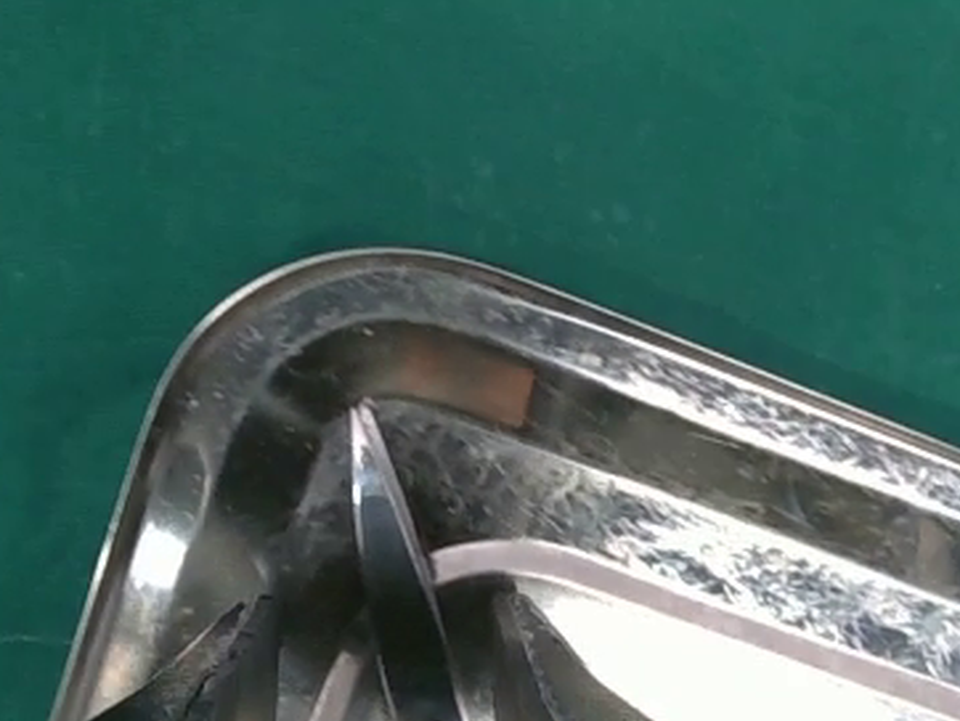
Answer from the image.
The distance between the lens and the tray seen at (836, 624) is 15.5 cm.
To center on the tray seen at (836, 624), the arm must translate right.
